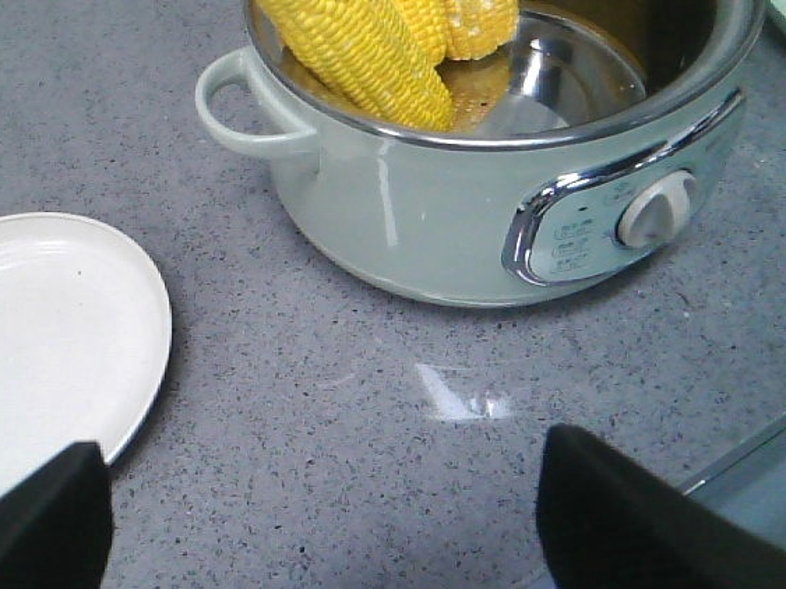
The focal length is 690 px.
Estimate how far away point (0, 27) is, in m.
0.587
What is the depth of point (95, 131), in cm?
50.2
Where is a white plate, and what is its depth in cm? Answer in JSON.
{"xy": [34, 317], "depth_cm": 40.6}
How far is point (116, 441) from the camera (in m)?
0.339
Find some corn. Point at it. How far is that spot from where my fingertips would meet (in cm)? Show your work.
Where the fingertips would meet: pixel (323, 479), depth ≈ 12.0 cm
Corn: pixel (359, 48), depth ≈ 30.6 cm
Ahead = object depth - fingertip depth = 30.6 - 12.0 = 18.6 cm
Right of the fingertips ≈ 1.6 cm
Down from the fingertips ≈ -14.4 cm
Distance = √(ahead² + right² + down²) = √(18.6² + 1.6² + (-14.4)²) = 23.6 cm
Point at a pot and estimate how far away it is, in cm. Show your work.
Position in the image: (521, 208)
Edge pixels: (245, 153), (726, 153)
Size in pixels = 726 - 245 = 481 px
Physical size ≈ 21.4 cm
Distance from the camera = focal length · physical size / size in pixels = 690 · 21.4 / 481 = 30.7 cm
